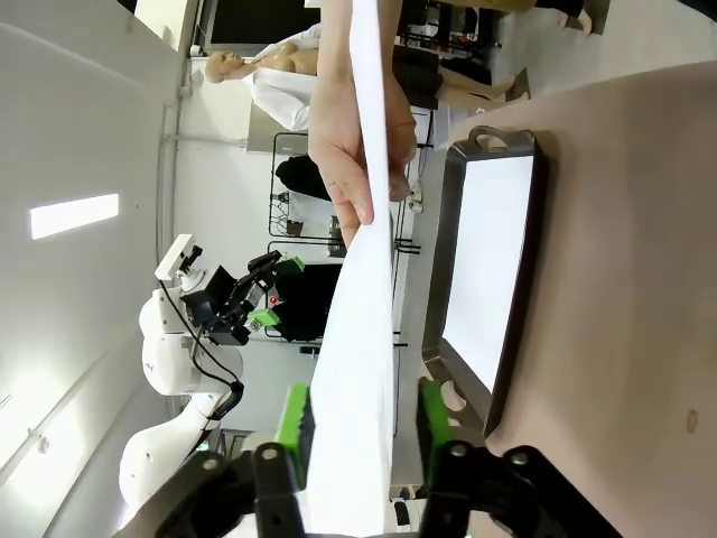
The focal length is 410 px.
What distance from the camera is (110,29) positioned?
2.167m

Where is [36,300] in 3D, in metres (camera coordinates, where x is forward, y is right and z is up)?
(1.843, -1.928, -0.108)

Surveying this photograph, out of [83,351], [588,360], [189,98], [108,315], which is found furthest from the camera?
[189,98]

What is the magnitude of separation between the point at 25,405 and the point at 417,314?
11.864 feet

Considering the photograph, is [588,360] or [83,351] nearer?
[588,360]

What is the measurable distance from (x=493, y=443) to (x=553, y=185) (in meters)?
0.327

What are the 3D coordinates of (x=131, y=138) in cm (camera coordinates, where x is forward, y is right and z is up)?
(297.6, -200.4, 125.7)

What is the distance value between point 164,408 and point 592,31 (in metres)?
4.810

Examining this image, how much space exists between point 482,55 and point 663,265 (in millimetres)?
2873

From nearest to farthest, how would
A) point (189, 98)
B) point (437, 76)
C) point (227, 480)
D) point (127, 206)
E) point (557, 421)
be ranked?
1. point (227, 480)
2. point (557, 421)
3. point (437, 76)
4. point (127, 206)
5. point (189, 98)

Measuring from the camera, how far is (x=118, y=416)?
2871 millimetres

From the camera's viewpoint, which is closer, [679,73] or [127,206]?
[679,73]

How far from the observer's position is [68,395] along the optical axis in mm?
2149

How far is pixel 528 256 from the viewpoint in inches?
16.13

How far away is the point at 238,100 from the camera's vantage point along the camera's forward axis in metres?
3.953

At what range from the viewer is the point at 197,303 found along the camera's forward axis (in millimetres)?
543

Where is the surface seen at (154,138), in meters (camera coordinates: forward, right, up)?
(3.451, -2.043, 1.420)

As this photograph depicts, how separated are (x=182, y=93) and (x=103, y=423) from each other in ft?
11.232

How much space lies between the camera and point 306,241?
14.104ft

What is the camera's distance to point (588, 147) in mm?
325

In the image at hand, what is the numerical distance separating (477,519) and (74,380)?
2.796 meters

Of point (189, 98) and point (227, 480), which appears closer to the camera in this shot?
point (227, 480)

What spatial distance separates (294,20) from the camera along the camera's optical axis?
394.9cm
